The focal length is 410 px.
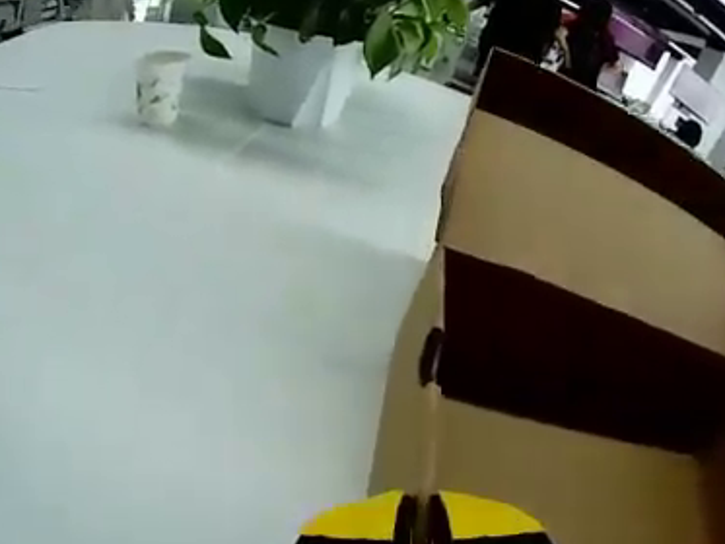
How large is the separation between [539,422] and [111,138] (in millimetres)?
506

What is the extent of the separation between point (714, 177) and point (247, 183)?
1.367ft

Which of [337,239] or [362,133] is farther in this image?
[362,133]

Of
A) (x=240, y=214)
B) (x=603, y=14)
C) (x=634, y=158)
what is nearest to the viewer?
(x=634, y=158)

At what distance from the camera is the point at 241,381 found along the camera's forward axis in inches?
8.80

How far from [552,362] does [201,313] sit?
0.225 meters

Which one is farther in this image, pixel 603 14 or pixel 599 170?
pixel 603 14

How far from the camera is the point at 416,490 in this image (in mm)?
111

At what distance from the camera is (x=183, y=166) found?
37.9cm

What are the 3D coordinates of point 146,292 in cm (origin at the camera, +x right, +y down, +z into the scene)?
(-14.8, 1.0, 25.3)

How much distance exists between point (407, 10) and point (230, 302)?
1.286 feet

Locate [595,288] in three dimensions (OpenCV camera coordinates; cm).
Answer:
(14.1, 0.8, 22.2)

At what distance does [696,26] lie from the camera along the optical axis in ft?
12.529

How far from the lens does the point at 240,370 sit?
0.751ft

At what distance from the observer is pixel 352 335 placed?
0.271 m

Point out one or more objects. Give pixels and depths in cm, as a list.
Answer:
- brown cardboard shoe box (605, 492): 19.8 cm
- paper cup (160, 86): 39.6 cm
- white table (80, 356): 20.3 cm

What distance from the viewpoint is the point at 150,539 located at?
0.143 meters

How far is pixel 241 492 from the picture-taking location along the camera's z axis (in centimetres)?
17.5
